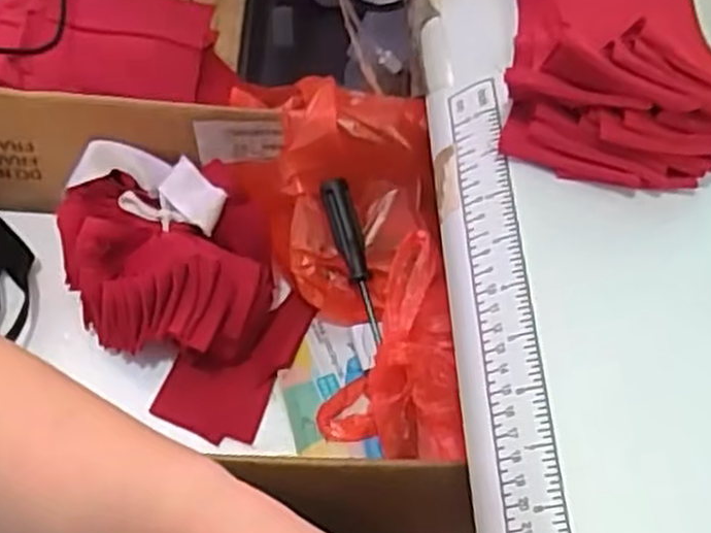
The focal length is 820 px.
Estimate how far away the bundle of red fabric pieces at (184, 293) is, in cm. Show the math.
Edges: (82, 157), (268, 401)
Real span ~ 25.3 cm
Span in the image = sqrt((268 - 82)**2 + (401 - 157)**2) = 307 px
Distance from the camera = focal length * real span / span in the image = 820 * 25.3 / 307 = 67.6 cm
